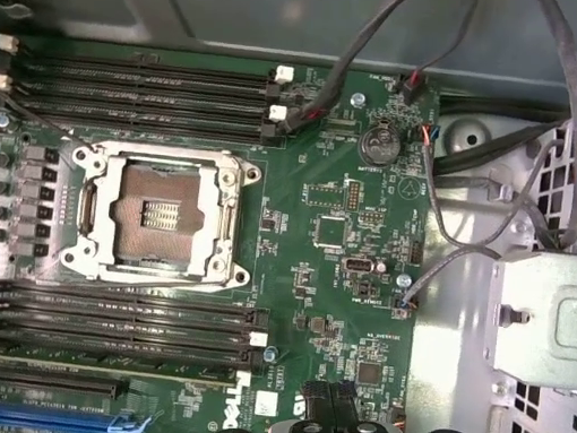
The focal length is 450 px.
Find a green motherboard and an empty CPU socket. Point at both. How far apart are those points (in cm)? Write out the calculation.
Green motherboard: at (327, 225), depth ≈ 24.3 cm
Empty CPU socket: at (158, 215), depth ≈ 24.1 cm
Gap in the image plane ≈ 9.1 cm
Depth gap = 24.3 - 24.1 = 0.2 cm
Distance = √(gap in the image plane² + depth gap²) = √(9.1² + 0.2²) = 9.1 cm
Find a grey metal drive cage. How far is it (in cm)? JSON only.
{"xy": [576, 323], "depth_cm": 16.1}
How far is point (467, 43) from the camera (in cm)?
21.0
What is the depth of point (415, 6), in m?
0.185
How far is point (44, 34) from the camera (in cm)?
24.3
